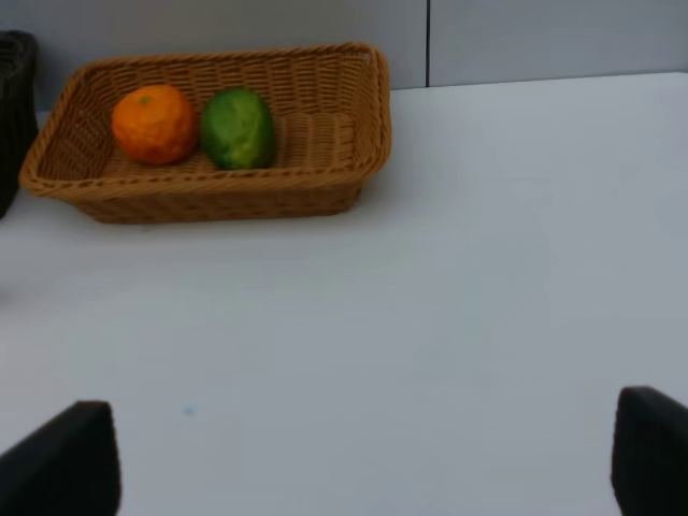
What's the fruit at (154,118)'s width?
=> 6.9 cm
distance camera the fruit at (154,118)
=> 54.4 cm
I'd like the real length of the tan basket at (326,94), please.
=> 28.1 cm
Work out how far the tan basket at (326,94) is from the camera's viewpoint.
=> 61.3 cm
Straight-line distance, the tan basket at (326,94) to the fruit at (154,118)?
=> 16.3 cm
